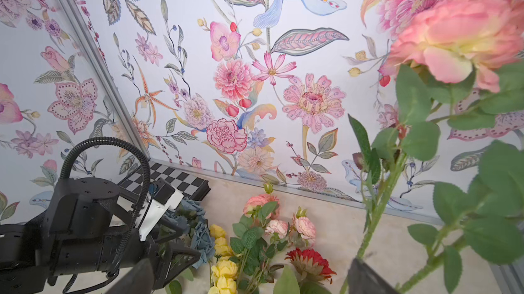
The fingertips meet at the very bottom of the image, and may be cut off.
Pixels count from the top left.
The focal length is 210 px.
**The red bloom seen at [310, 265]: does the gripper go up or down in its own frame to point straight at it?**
Go down.

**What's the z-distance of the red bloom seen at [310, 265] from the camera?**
Roughly 44.8 cm from the viewpoint.

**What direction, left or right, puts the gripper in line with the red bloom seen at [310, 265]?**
The answer is right.

